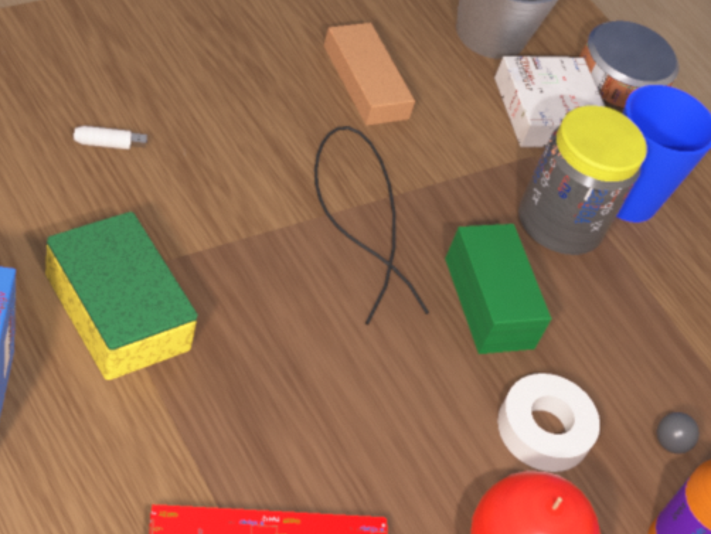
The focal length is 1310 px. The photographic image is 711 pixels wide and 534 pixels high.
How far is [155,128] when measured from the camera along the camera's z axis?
1015 millimetres

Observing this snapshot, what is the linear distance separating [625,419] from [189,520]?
1.079 feet

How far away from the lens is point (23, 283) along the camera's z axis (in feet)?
2.950

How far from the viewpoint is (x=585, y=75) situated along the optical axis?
3.689ft

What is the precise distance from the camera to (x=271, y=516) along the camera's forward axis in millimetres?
815

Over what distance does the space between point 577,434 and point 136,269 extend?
320 millimetres

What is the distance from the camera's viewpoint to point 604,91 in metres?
1.139

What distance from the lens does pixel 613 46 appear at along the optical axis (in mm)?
1145

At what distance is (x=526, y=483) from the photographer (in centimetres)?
80.2

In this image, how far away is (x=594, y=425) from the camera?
90.3 cm

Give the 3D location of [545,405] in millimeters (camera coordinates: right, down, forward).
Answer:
(135, 98, 922)

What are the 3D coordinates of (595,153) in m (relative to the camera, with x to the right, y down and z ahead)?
(0.175, -0.083, 0.953)

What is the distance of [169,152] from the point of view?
3.290 feet

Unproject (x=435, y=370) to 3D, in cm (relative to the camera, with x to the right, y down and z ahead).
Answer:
(5.7, 7.4, 92.8)
